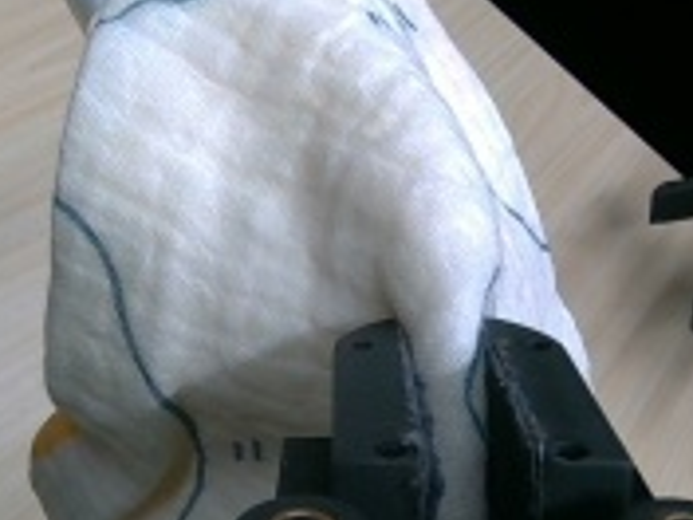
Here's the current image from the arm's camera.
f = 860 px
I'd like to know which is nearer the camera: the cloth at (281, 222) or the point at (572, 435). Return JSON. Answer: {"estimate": "point at (572, 435)"}
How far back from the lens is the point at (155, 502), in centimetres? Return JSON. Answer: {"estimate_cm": 13.3}
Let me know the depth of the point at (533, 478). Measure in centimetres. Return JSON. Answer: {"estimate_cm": 7.7}
